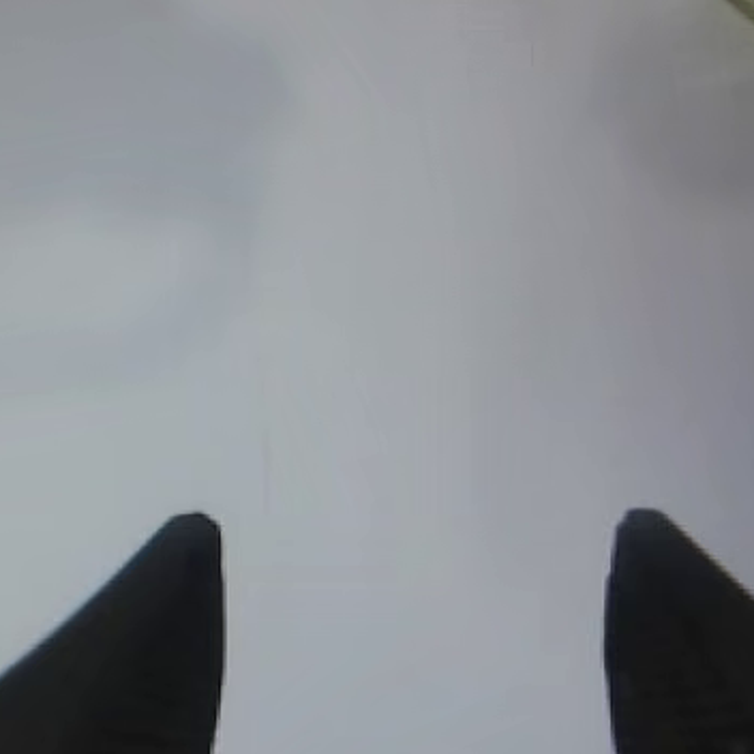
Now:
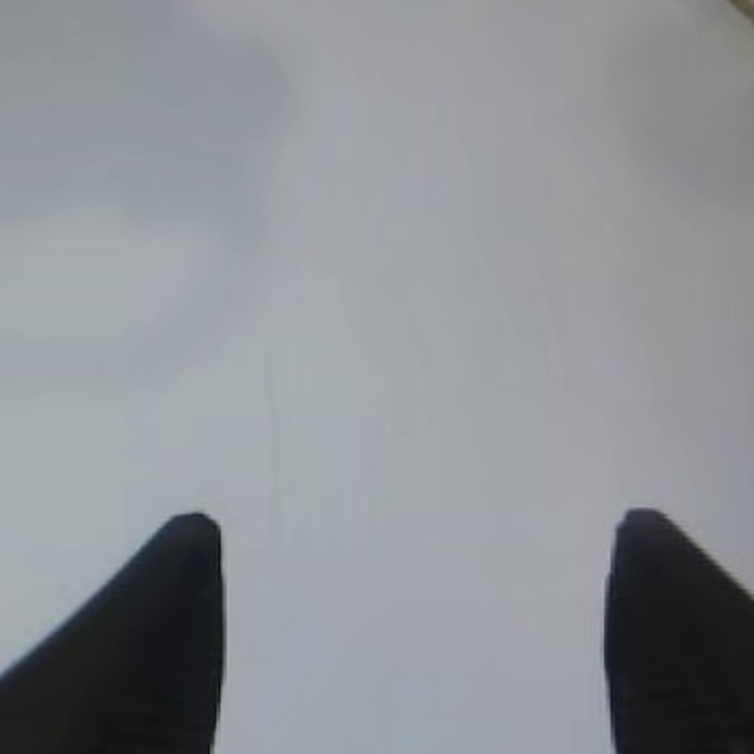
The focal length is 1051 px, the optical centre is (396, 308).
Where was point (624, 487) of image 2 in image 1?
[618, 485]
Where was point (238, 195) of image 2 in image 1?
[230, 192]
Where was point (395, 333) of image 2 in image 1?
[388, 329]
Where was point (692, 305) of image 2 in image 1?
[685, 299]
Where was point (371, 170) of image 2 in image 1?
[363, 166]
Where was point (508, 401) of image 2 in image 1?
[502, 397]
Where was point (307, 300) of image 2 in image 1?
[299, 297]
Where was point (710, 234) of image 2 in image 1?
[702, 229]
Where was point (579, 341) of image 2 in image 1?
[572, 336]
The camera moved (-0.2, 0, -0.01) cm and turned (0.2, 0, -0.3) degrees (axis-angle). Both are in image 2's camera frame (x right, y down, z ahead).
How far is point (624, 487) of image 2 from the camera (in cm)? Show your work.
In image 1: (618, 485)
Lens distortion: small
Corrected for the turn = (618, 485) rotated by (-0.2, 0, 0.3) degrees = (617, 490)
Disparity in x = 617 − 624 = -7 px, too small to triangulate
Depth ≈ 29.2 cm
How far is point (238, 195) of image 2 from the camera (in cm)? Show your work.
In image 1: (230, 192)
Lens distortion: small
Corrected for the turn = (230, 192) rotated by (-0.2, 0, 0.3) degrees = (231, 195)
Disparity in x = 231 − 238 = -7 px, too small to triangulate
Depth ≈ 28.0 cm
